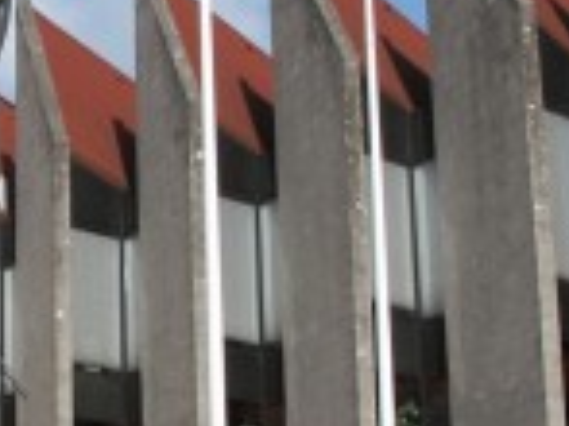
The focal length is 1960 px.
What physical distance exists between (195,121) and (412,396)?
6259 mm

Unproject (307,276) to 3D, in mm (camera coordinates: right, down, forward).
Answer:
(385, 1102, 34087)

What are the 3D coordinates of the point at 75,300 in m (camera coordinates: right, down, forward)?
(-3.93, 1.64, 36.80)

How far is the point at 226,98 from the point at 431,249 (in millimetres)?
5544

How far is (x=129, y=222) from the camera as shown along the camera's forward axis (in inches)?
1495

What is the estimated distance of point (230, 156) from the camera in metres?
36.7

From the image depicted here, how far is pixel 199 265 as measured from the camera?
34953mm

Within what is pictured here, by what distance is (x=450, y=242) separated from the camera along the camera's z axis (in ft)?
108

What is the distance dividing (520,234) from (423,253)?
2.92 metres

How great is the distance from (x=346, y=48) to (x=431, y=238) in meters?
3.57

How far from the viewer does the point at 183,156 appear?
35.5m

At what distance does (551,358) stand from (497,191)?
10.1 feet

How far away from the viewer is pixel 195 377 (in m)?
34.3

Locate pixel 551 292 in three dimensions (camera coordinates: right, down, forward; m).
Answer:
(4.07, 1.23, 30.94)

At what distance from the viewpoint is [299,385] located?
111 ft

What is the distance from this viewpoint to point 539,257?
31.1 m

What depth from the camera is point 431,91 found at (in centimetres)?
3510

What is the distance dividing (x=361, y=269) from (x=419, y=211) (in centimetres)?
181
